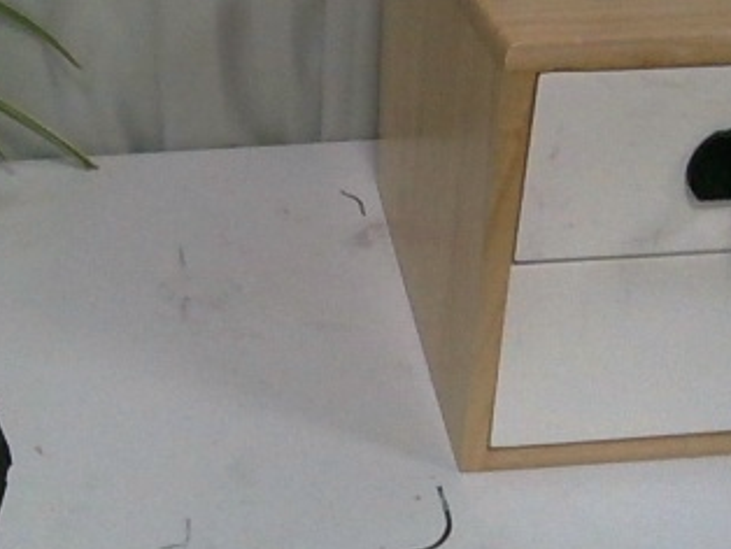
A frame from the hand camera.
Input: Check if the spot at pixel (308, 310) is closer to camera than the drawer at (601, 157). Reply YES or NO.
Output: NO
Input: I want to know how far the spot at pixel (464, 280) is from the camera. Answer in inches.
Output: 15.7 in
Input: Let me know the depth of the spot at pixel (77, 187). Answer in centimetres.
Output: 63.3 cm
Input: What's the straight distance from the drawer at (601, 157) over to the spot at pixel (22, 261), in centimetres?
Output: 36.8 cm
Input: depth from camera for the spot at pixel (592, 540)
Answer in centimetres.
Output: 41.3 cm
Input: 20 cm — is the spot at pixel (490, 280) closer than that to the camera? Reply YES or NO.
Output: NO
